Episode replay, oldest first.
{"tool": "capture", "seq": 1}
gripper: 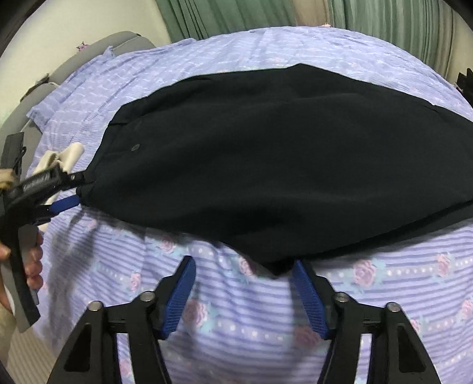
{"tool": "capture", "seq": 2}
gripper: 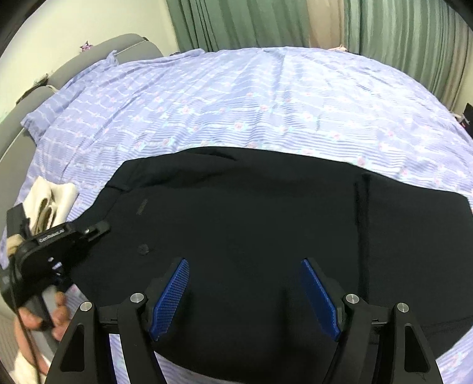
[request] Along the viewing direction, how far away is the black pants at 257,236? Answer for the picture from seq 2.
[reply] Roughly 7.5 inches.
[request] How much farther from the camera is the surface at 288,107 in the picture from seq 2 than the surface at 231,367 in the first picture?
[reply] 9.9 inches.
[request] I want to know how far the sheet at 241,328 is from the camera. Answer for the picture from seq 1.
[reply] Roughly 4.4 inches.
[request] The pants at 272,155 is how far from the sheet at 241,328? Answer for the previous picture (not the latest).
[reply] Roughly 5.1 inches.
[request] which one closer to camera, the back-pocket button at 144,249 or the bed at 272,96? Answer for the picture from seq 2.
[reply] The back-pocket button.
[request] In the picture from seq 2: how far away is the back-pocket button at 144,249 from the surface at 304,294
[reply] Roughly 7.2 inches.
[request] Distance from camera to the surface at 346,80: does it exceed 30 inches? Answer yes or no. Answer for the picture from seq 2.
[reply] No.
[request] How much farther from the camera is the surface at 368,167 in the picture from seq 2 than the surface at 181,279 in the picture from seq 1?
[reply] 5.7 inches.
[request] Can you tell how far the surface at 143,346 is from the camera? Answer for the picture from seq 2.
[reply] Roughly 1.7 inches.
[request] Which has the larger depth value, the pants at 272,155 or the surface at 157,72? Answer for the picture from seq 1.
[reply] The surface at 157,72.
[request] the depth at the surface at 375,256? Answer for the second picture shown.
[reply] Roughly 6.0 inches.
